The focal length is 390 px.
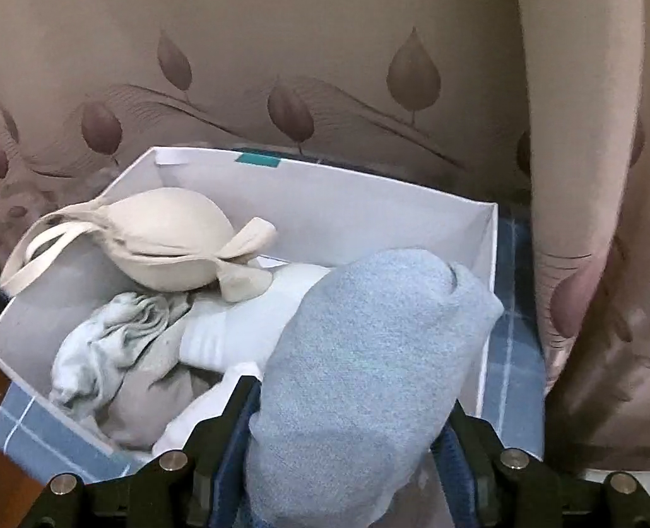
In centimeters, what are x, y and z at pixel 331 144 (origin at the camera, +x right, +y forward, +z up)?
(0.7, 45.0, 14.3)

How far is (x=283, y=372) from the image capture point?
0.09 meters

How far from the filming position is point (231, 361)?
23.2 centimetres

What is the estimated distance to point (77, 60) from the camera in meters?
0.39

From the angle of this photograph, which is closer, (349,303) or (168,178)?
(349,303)

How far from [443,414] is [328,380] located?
0.03 metres

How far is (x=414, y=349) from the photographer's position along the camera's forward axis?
8.6 centimetres

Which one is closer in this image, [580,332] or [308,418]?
[308,418]

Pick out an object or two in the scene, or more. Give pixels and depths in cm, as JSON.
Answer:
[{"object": "rolled light blue garment", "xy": [370, 381], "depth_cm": 8.4}, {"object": "beige bra", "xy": [168, 248], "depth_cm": 22.8}, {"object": "white box", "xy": [319, 192], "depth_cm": 29.3}]

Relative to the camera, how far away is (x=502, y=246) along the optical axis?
385 millimetres

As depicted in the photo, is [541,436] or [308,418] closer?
[308,418]

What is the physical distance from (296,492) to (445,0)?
1.120ft

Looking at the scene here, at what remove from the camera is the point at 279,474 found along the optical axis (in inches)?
3.19

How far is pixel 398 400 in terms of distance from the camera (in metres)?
0.08

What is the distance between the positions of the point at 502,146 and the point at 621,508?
1.269ft

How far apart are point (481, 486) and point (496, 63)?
34.0 cm

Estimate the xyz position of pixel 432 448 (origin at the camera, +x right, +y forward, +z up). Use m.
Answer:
(0.030, 0.098, -0.052)

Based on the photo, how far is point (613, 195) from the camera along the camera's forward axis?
0.18 m
